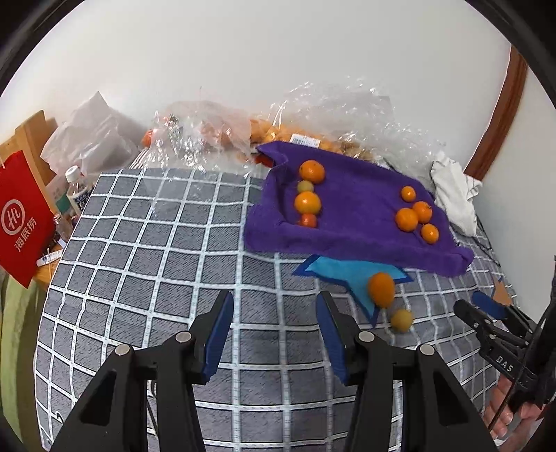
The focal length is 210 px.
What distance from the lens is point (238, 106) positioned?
1.353ft

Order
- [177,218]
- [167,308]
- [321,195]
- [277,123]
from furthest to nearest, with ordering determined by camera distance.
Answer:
1. [277,123]
2. [321,195]
3. [177,218]
4. [167,308]

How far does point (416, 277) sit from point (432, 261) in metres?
0.04

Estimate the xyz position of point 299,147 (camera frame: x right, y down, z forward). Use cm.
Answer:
(4.4, -16.6, 35.1)

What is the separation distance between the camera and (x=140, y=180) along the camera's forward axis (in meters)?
0.27

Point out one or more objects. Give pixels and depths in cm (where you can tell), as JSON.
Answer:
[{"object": "red bag", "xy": [21, 215]}, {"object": "purple towel", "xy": [351, 215], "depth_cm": 30.4}, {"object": "small yellow fruit", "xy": [402, 320], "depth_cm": 19.5}, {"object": "blue star", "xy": [341, 271], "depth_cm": 24.4}]

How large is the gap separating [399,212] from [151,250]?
35.7 centimetres

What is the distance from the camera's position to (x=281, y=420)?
0.13m

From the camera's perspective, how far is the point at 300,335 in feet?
0.62

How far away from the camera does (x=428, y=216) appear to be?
1.029ft

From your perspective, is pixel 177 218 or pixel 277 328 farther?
pixel 177 218

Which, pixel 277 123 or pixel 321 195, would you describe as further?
pixel 277 123

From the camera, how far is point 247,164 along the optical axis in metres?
0.34

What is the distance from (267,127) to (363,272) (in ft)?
1.08

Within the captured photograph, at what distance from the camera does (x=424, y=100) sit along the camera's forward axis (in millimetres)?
365

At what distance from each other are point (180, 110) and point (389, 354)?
1.359ft

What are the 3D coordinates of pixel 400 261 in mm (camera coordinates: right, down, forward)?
(172, 28, 255)

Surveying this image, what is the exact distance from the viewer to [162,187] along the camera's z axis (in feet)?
0.89
